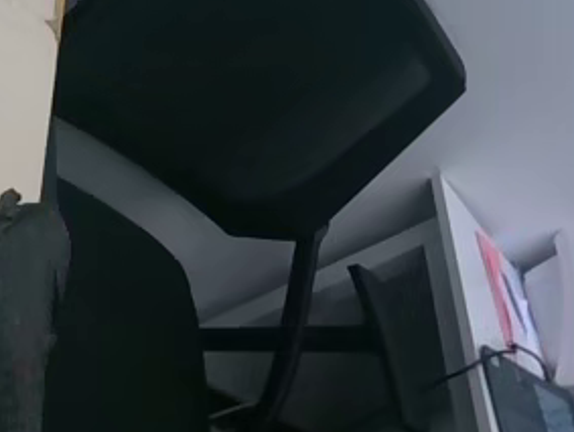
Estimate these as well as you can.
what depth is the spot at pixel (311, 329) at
98.5 cm.
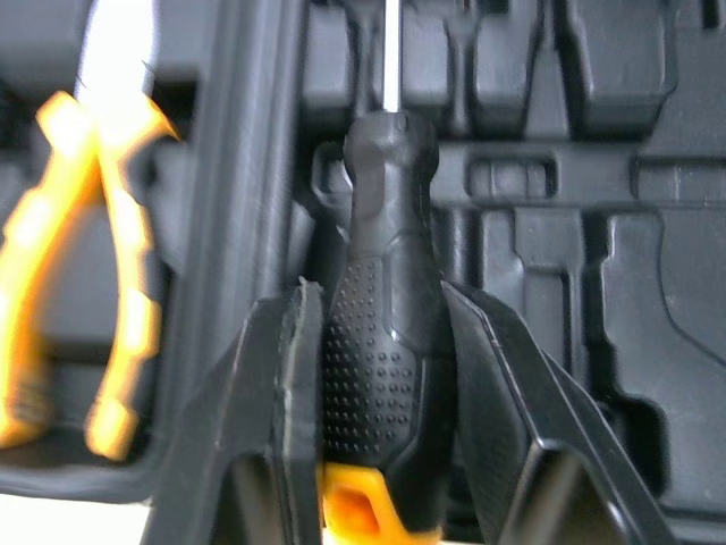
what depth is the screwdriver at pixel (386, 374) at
7.6 cm.
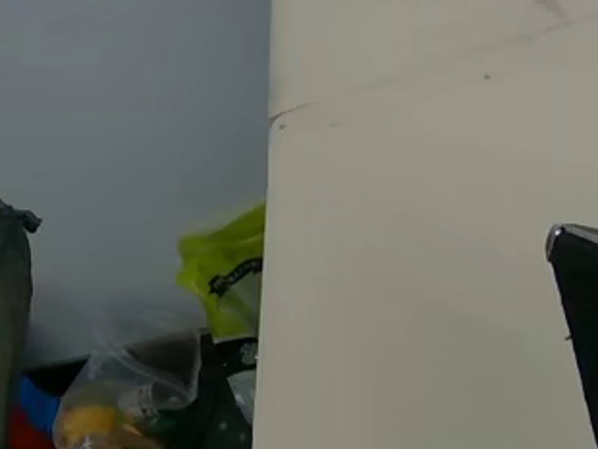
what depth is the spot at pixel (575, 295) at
9.7 cm.
